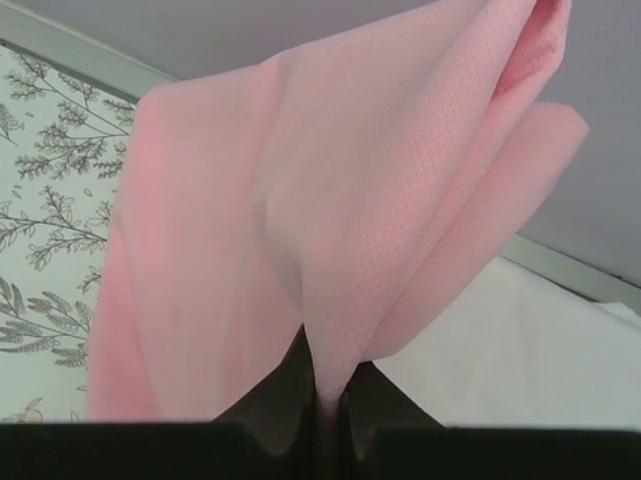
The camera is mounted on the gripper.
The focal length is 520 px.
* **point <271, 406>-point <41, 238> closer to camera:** point <271, 406>
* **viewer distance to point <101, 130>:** 30.8cm
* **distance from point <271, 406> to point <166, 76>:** 28.9cm
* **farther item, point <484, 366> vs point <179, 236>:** point <484, 366>
